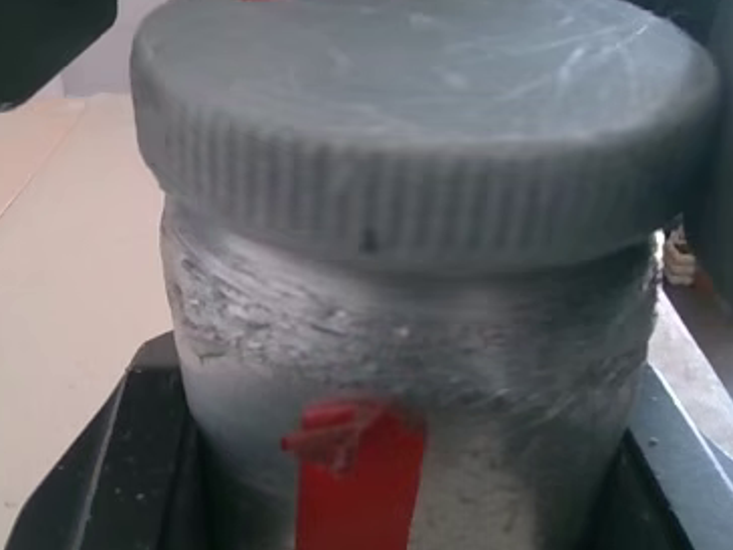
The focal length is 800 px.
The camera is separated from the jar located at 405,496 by 6 centimeters.
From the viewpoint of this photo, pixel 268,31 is 6 centimeters away.
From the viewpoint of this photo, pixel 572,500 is 7 centimeters away.
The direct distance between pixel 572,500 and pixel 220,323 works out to 3 centimeters.
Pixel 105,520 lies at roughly 6 centimeters from the camera.
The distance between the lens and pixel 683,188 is 6 centimeters.
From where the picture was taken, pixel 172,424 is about 7 centimeters away.
